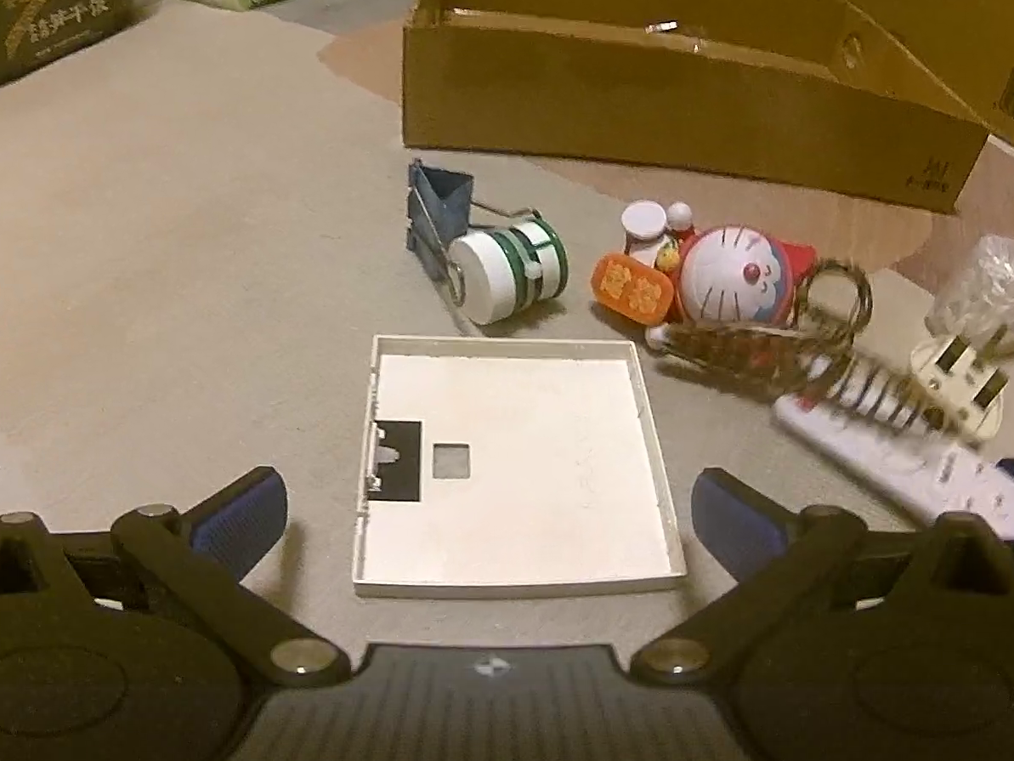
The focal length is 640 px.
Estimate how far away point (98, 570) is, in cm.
7.8
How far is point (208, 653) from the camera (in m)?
0.06
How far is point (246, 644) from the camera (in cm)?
6.0
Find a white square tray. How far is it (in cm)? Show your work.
Pixel: (517, 460)
Edges: (361, 466), (665, 472)
Span in pixels = √((665 - 361)² + (472 - 466)²) = 304 px
True span ≈ 9.0 cm
Depth = focal length · true span / span in pixels = 640 · 9.0 / 304 = 18.9 cm
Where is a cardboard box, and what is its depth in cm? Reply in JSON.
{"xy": [677, 111], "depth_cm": 28.6}
